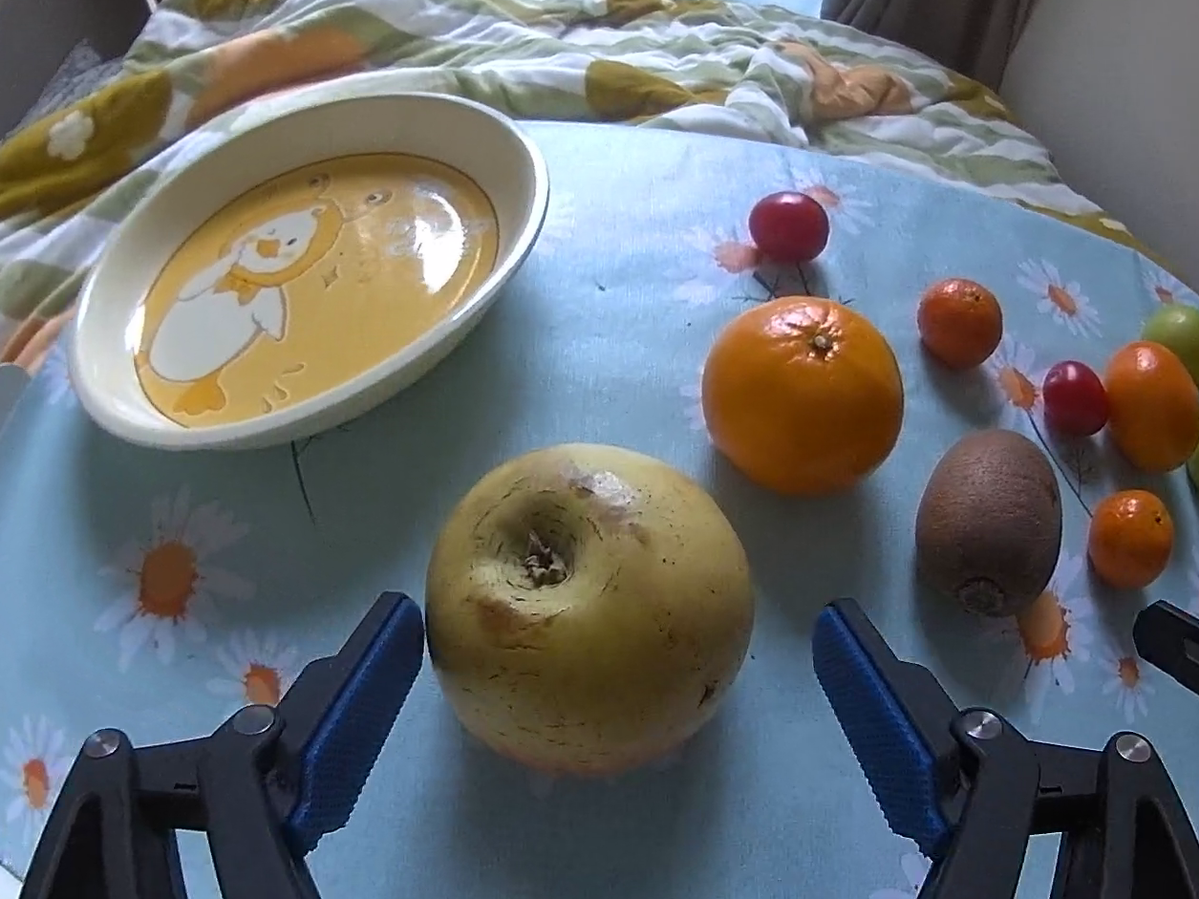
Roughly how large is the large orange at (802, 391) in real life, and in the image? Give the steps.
Actual size ≈ 5.3 cm
Opposite edges: (802, 297), (802, 494)
Apparent size = 494 - 297 = 197 px
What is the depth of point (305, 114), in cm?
22.4
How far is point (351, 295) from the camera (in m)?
0.197
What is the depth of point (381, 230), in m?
0.216
